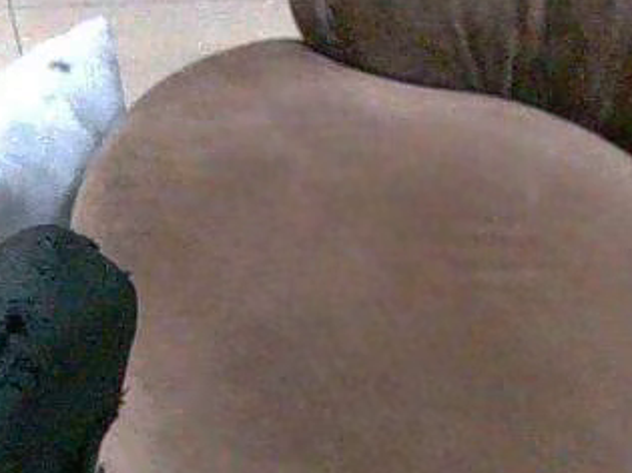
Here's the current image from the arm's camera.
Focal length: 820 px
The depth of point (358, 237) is 0.517 metres.
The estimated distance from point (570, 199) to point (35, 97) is 0.428 metres.
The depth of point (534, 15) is 0.703 metres.
